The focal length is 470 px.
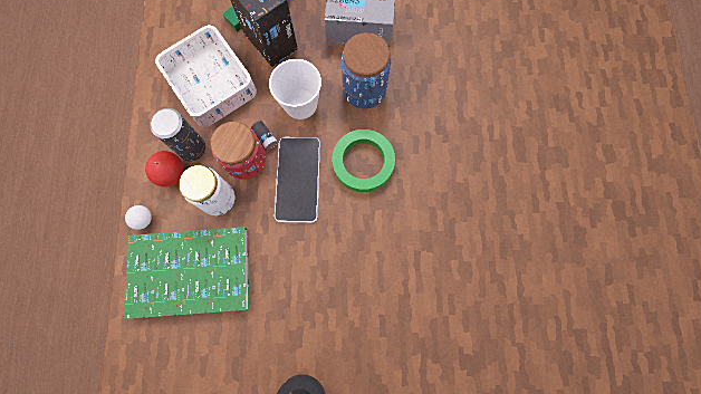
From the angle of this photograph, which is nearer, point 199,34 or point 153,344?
point 153,344

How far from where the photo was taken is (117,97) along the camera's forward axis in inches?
67.59

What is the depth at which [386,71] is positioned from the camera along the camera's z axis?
0.78 m

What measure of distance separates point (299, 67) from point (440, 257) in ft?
1.38

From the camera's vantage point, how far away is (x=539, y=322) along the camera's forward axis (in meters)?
0.80

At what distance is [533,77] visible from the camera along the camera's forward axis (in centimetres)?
90.2

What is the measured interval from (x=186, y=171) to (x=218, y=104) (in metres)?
0.16

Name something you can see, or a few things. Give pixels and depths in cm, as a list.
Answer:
- cup (296, 87): 88.7 cm
- phone (297, 180): 85.0 cm
- battery (263, 135): 85.1 cm

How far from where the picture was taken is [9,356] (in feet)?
4.98

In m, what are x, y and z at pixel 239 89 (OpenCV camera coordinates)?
(-0.203, -0.197, 0.841)

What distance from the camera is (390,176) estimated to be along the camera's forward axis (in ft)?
2.79

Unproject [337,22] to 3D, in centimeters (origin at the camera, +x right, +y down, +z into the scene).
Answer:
(-2.4, -32.3, 84.9)

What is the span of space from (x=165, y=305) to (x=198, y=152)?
27.2 centimetres

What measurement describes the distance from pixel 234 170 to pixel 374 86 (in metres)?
0.28

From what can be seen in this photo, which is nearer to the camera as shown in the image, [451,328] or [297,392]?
[297,392]

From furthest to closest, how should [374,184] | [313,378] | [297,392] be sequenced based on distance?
[374,184], [313,378], [297,392]

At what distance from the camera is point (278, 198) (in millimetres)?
843

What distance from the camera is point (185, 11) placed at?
3.082 feet
